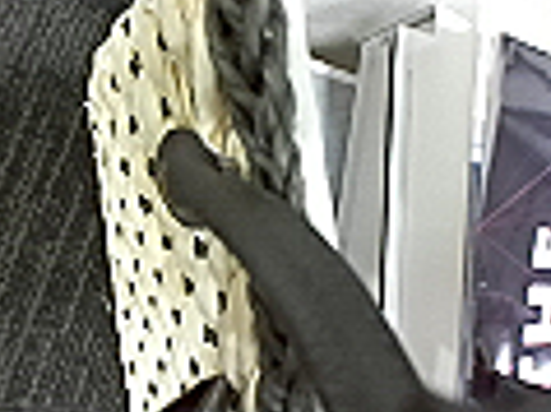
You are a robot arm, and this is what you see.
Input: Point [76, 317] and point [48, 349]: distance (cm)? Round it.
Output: 2 centimeters.
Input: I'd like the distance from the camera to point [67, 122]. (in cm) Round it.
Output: 22 centimeters.
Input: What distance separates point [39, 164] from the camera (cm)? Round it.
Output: 21 centimeters.
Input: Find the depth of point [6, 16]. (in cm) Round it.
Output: 20 centimeters.
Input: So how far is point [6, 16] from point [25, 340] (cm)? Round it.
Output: 16 centimeters.
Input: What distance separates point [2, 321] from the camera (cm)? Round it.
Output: 20 centimeters.
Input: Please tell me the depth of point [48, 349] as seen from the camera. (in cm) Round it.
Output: 21 centimeters.
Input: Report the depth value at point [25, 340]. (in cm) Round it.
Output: 21 centimeters.
